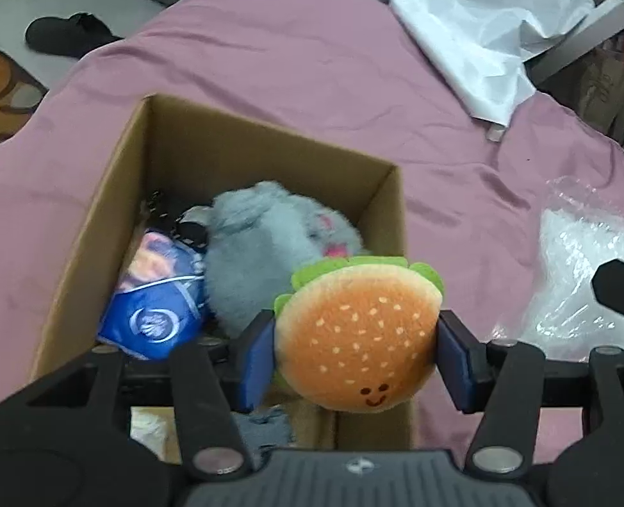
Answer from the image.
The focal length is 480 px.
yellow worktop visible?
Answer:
no
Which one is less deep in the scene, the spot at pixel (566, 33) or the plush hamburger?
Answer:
Looks like the plush hamburger.
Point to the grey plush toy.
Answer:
(274, 247)
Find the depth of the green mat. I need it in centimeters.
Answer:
This image doesn't seem to have a green mat in it.
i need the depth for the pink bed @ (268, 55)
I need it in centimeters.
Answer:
Somewhere near 44.3 centimetres.
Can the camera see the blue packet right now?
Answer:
yes
